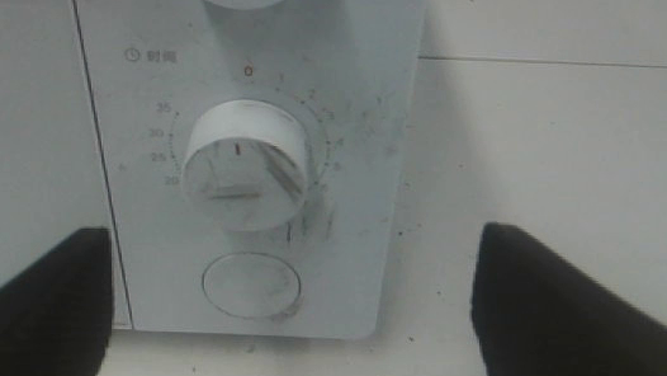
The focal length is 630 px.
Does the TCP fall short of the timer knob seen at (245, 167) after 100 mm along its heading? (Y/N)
N

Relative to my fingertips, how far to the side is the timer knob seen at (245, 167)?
13 mm left or so.

